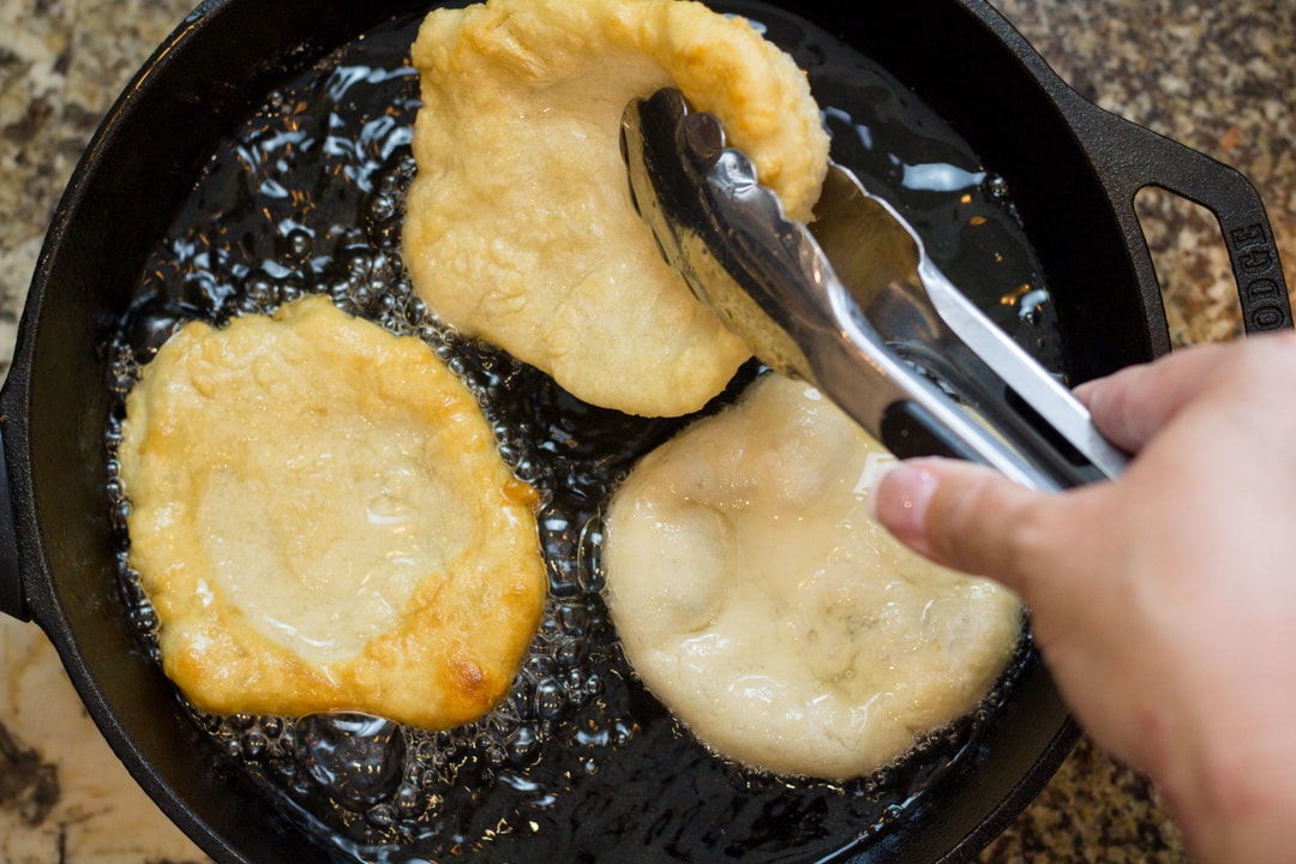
Q: Please tell me the depth of the metal tongs as seen from the camera. Use millimetres.
A: Approx. 376 millimetres.
Q: Find the depth of the point at <3, 282>. Use millimetres.
A: Approx. 465 millimetres.
Q: What is the distance between the camera and the point at <93, 28>, in millimetres?
A: Approx. 471 millimetres.
